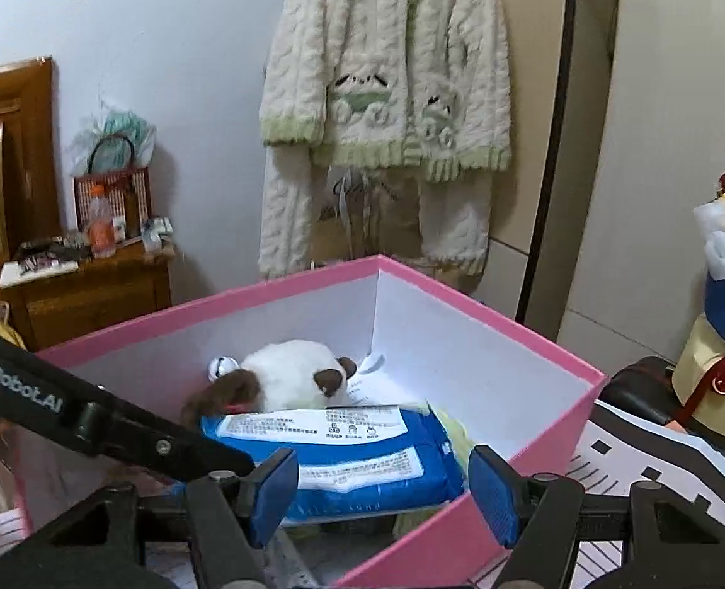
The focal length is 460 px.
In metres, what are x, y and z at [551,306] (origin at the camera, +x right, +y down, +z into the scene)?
(0.485, 0.023, 1.143)

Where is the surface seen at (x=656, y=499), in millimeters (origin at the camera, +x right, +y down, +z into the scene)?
(59, 39, 74)

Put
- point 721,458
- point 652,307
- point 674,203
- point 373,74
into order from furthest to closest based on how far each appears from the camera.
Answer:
1. point 373,74
2. point 652,307
3. point 674,203
4. point 721,458

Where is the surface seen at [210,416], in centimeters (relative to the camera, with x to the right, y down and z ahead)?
(-8.5, 6.6, 24.3)

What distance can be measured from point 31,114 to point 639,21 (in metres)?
1.50

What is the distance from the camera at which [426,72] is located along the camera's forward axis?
92.4cm

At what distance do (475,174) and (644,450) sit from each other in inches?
34.77

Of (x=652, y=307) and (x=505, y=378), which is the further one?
(x=652, y=307)

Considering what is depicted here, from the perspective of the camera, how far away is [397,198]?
1374mm

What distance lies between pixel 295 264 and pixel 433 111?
1.485 feet

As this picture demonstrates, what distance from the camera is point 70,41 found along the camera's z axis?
1.03 m

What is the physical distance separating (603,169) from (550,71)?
1.012 feet

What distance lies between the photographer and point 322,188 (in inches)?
41.46

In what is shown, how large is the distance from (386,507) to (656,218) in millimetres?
812

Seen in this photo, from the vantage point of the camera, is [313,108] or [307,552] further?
[313,108]

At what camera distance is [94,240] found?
1.03 meters

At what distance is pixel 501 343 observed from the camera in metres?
0.30

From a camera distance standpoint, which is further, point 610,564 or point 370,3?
point 370,3

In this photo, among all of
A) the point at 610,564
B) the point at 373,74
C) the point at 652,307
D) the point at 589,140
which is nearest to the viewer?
the point at 610,564

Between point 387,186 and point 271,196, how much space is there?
1.649 ft

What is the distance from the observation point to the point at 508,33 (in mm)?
999

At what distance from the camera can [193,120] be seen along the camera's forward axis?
131.6cm

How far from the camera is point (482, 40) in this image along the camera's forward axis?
911 millimetres
